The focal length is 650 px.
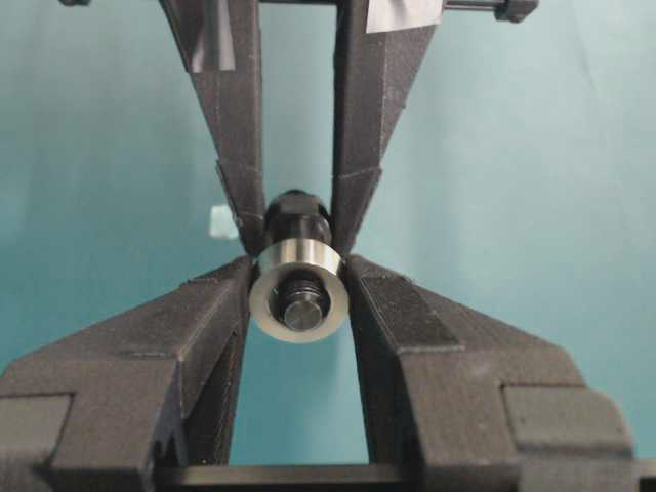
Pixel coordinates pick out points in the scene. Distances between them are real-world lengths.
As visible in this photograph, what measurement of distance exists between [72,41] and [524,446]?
0.27 meters

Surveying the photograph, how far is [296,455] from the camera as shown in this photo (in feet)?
0.74

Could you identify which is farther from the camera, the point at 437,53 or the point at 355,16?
the point at 437,53

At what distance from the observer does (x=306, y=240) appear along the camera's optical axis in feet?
0.48

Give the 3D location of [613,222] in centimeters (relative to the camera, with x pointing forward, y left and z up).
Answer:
(27.0, -12.4, 0.8)

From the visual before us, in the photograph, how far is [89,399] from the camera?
0.07 meters

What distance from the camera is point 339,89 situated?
12.1cm

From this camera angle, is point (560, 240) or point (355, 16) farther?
point (560, 240)

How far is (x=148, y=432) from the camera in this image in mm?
68

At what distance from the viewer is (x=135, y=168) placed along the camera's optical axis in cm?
25.7

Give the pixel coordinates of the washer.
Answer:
(297, 296)

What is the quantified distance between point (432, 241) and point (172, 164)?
0.351 feet

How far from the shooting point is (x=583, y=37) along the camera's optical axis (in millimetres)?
318

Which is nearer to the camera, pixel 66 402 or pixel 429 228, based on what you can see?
pixel 66 402

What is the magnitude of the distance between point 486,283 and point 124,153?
0.15m

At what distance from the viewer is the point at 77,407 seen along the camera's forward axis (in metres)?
0.07

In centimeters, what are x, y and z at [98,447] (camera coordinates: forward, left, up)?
(6.6, 2.2, -2.1)

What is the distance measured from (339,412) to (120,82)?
6.38 inches
